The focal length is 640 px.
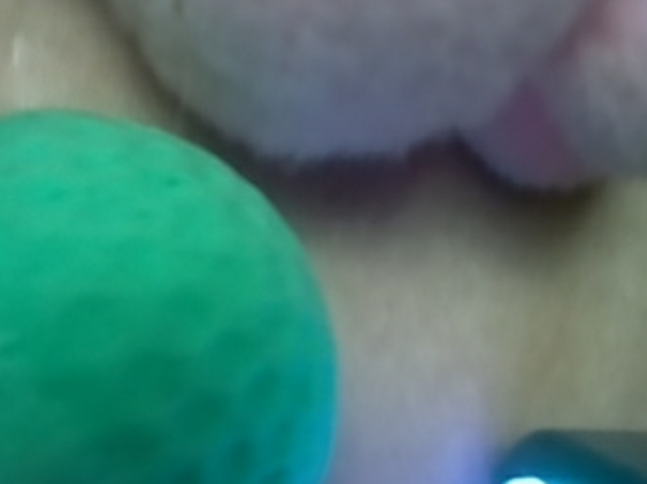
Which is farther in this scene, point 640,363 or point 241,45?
point 640,363

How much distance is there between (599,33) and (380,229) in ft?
0.094

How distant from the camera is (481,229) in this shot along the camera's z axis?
0.069m

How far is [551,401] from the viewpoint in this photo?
67 mm

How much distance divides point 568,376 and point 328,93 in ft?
0.132

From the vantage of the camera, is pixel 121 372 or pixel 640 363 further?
pixel 640 363

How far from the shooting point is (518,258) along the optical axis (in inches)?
2.71

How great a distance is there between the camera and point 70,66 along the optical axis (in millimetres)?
65

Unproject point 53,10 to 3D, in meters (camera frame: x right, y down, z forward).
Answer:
(-0.029, -0.025, 0.066)

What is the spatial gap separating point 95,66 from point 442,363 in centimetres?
4.8

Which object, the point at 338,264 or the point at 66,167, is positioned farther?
the point at 338,264

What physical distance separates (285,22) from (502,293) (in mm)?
38

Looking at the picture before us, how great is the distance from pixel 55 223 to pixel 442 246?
4.0 cm

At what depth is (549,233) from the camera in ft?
0.228

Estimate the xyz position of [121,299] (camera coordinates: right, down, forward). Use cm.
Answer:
(-1.4, 0.4, 4.2)

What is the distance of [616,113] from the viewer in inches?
1.92

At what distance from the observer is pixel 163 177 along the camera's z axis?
0.156 ft

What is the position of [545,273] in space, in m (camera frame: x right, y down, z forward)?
(0.023, 0.003, 0.069)

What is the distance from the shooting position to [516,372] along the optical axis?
0.067 m

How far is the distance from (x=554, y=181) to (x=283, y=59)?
0.029 metres

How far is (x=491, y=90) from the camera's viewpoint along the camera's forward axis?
4.8cm
